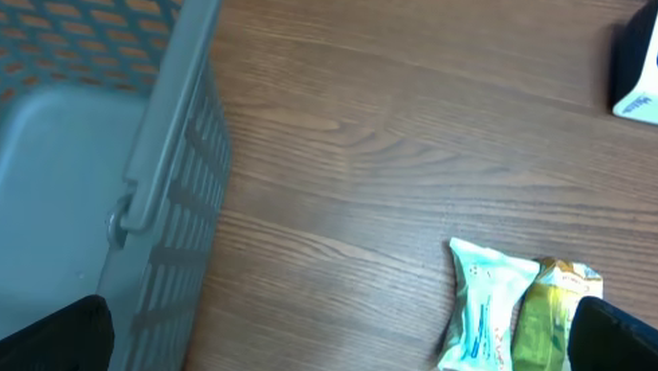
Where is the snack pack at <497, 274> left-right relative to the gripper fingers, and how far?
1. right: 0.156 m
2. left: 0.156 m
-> 1
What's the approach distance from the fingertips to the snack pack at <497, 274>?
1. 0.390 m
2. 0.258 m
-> 2
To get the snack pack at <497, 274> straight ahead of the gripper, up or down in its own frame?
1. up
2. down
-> 2
